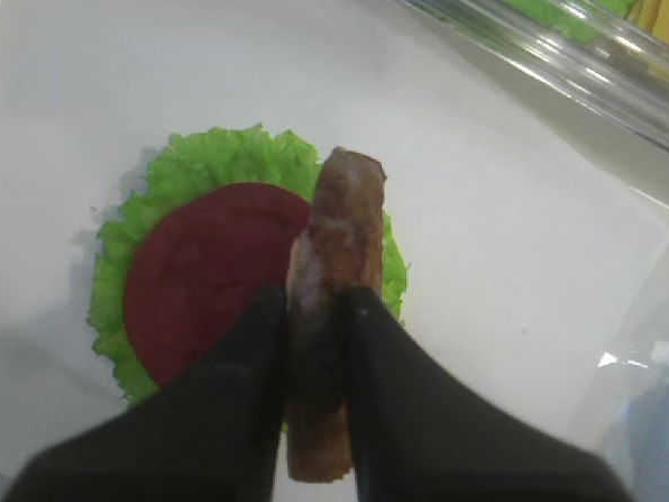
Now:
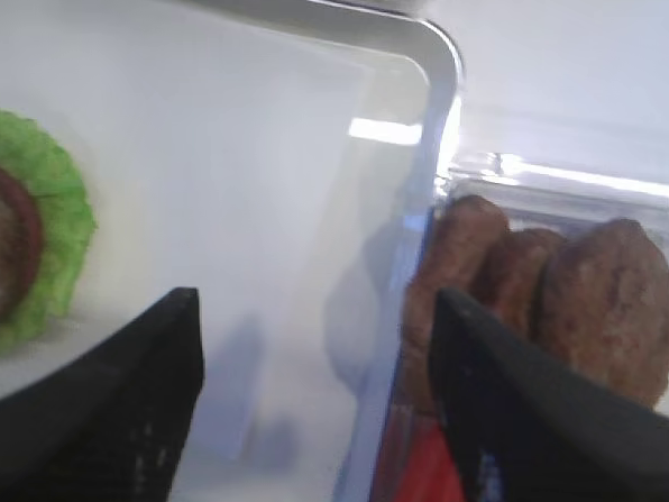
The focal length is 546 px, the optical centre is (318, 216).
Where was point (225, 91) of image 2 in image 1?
[534, 208]
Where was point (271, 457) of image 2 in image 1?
out of view
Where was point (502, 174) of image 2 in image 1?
out of view
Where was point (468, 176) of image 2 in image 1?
out of view
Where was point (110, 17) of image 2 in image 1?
[446, 100]
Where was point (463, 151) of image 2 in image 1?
out of view
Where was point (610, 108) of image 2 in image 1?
out of view
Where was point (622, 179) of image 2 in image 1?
out of view
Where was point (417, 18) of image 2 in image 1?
out of view
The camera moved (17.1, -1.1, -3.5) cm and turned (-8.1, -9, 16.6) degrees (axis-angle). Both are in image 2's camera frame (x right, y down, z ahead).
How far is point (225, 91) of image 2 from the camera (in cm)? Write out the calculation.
Same point in image 1: (534, 208)
Lens distortion: small
Without the rotation = (534, 208) rotated by (8.1, 9, -16.6) degrees = (621, 46)
Parallax in x = 621 - 225 = 396 px
Pixels from centre = 621 - 318 = 303 px
Depth = (focal length * move right - pixels from centre * move ahead) / parallax = (546 * 17.1 - 303 * (-3.5)) / 396 = (9336.6 - (-1060.5)) / 396 = 10397.1 / 396 = 26.3 cm
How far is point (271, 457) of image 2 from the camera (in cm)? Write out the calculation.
Same point in image 1: out of view, so can't triangulate
Depth: about 26.2 cm
